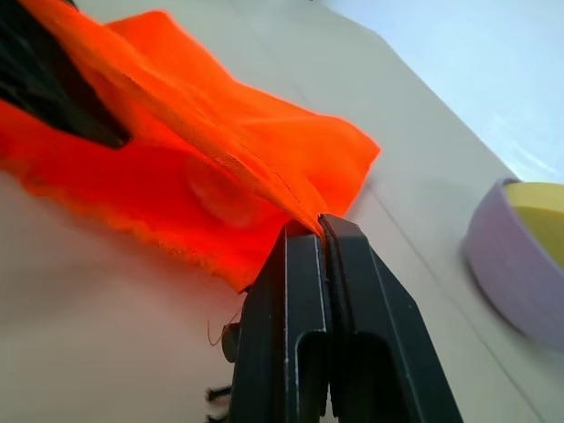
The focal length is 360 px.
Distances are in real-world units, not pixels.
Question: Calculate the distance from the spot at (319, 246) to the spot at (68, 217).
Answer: 10.0 cm

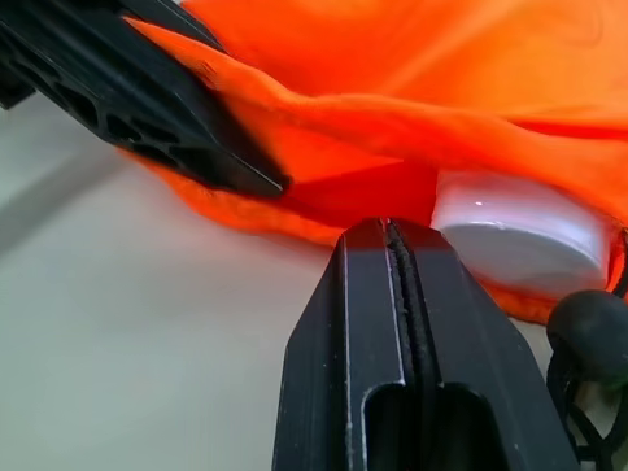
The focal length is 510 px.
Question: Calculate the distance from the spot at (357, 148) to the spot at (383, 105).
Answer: 1.4 cm

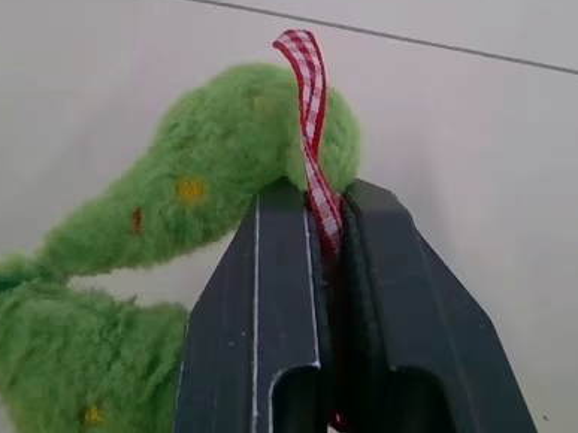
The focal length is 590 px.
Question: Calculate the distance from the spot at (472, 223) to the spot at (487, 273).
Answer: 1.6 cm

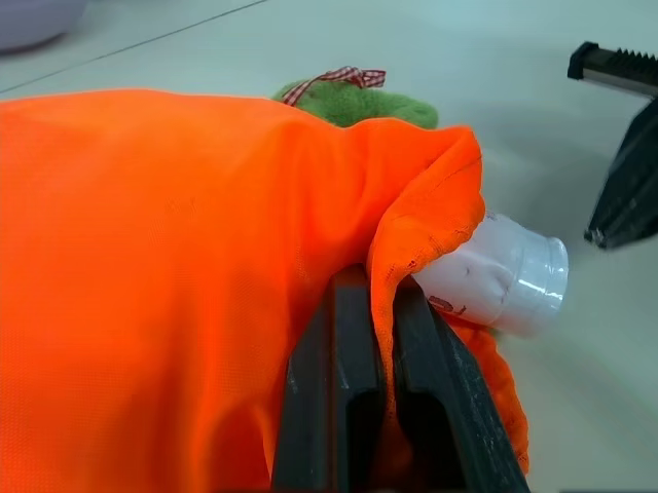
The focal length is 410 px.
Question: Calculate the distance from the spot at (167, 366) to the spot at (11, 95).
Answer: 23.3 cm

